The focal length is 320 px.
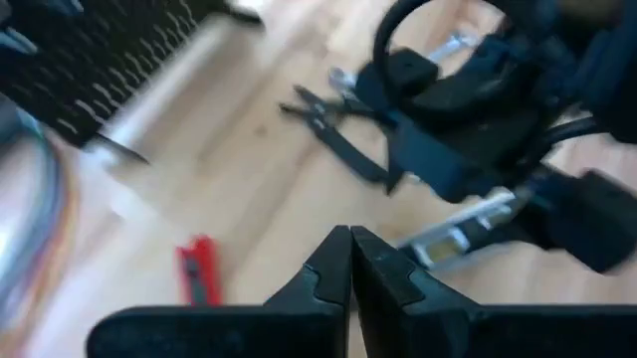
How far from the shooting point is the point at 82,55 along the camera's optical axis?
32.7cm

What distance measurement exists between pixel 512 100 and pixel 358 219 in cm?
18.6

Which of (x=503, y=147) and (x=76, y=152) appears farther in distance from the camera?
(x=76, y=152)

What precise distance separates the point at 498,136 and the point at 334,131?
0.228 m

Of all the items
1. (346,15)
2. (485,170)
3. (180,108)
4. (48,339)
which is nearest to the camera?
(485,170)

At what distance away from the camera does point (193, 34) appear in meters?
0.438

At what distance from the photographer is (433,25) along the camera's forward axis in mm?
433

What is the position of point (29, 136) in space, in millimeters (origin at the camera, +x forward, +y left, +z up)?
(400, 366, 57)

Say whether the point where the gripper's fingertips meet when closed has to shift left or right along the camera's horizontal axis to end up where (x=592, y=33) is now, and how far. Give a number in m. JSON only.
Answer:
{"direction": "right", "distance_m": 0.086}

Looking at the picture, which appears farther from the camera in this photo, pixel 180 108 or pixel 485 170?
pixel 180 108

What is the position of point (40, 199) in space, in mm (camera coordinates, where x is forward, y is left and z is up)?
(357, 315, -19)

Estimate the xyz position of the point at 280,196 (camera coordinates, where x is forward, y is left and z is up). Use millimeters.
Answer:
(335, 43, -15)

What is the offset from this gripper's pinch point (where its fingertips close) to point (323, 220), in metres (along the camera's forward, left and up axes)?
(0.208, 0.008, -0.019)

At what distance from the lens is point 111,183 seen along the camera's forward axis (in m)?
0.363

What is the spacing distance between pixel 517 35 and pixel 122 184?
0.387 meters

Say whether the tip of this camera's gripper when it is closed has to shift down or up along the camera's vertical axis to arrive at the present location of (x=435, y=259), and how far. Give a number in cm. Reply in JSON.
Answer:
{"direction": "down", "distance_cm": 5.0}

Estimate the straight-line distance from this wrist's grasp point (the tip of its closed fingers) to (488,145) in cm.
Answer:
7.9

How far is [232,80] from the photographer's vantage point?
16.64 inches

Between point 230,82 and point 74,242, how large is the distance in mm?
254

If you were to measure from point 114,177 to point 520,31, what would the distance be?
1.312 ft

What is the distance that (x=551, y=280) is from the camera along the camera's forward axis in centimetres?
27.0

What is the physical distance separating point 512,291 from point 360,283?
245 millimetres

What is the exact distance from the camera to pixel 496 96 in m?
0.152

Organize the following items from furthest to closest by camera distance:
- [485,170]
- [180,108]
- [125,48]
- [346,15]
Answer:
[346,15]
[180,108]
[125,48]
[485,170]

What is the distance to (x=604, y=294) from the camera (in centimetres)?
26.1

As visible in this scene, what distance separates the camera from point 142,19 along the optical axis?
36.5 cm
